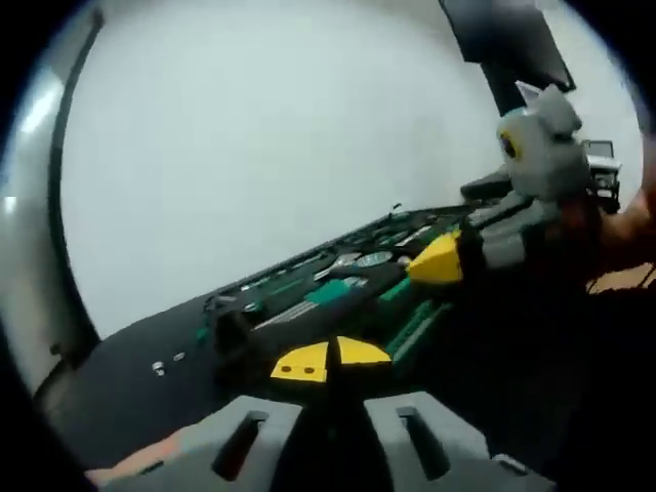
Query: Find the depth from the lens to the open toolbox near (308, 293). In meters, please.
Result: It's roughly 0.262 meters from the lens.
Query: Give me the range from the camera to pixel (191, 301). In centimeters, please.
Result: Depth: 47.5 centimeters.
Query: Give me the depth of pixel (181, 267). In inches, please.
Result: The camera is 19.8 inches from pixel (181, 267).
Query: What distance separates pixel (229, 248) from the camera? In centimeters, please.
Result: Close to 57.7 centimeters.
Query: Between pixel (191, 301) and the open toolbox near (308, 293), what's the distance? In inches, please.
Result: About 16.3 inches apart.
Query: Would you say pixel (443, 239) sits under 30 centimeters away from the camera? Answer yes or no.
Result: yes
